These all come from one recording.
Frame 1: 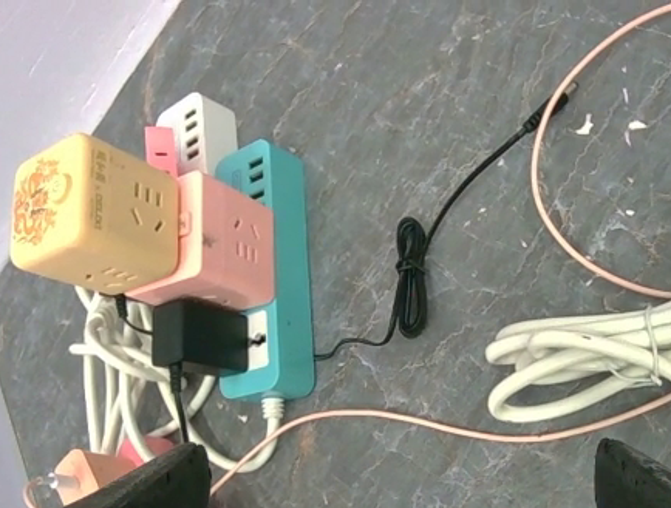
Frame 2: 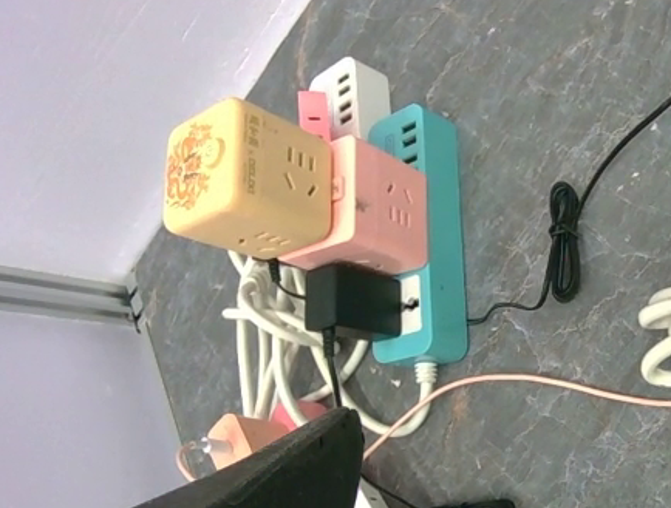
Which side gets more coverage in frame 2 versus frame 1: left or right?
left

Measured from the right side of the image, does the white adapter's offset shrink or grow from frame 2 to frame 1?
grow

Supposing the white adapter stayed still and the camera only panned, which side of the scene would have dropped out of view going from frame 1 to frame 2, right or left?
right

